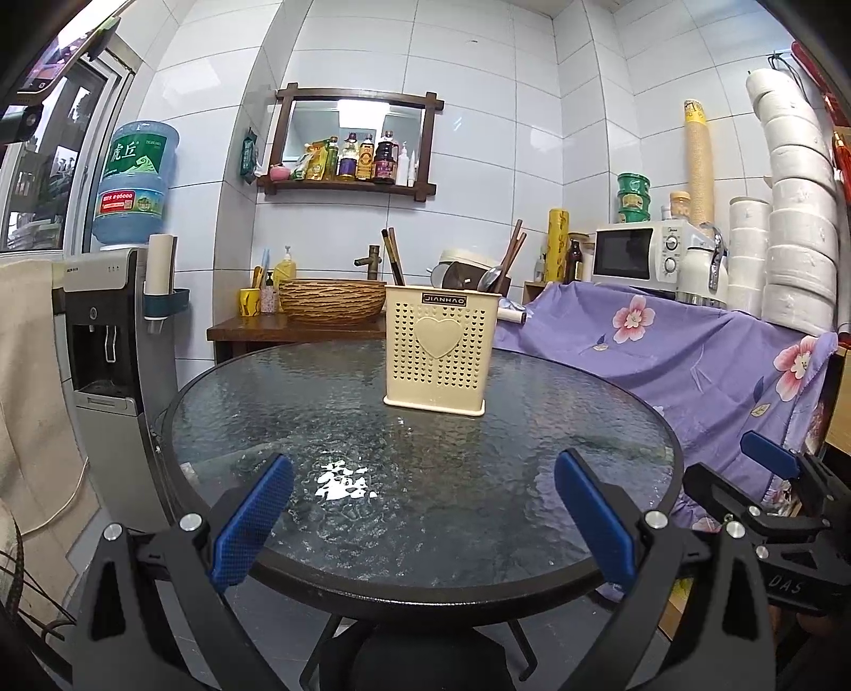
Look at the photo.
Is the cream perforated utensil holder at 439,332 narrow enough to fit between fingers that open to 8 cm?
No.

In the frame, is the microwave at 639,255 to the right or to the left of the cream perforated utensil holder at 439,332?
Right.

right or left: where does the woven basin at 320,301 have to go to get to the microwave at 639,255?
Right.

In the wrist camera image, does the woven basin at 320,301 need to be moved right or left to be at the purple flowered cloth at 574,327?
Right.

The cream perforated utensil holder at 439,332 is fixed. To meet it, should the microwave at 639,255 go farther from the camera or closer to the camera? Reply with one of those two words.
Closer.

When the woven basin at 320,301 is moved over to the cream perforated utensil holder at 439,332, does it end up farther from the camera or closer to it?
Closer.

